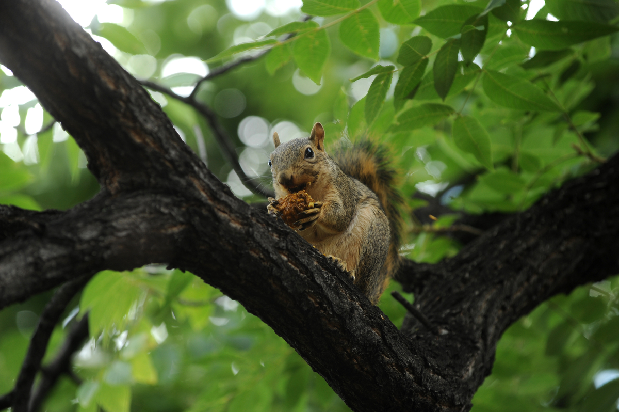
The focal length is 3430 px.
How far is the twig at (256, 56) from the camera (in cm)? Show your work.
Edges: (183, 96), (312, 15)
True size ≈ 18.6 cm
Size in the image = √((312 − 183)² + (96 − 15)²) = 152 px
Distance from the camera = focal length × true size / size in the image = 3430 × 18.6 / 152 = 419.7 cm
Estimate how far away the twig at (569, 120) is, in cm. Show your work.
Edges: (541, 81), (603, 162)
True size ≈ 12.3 cm
Size in the image = √((603 − 541)² + (162 − 81)²) = 102 px
Distance from the camera = focal length × true size / size in the image = 3430 × 12.3 / 102 = 413.6 cm
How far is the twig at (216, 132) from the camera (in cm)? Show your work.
Edges: (155, 83), (271, 196)
True size ≈ 19.6 cm
Size in the image = √((271 − 155)² + (196 − 83)²) = 162 px
Distance from the camera = focal length × true size / size in the image = 3430 × 19.6 / 162 = 415.0 cm
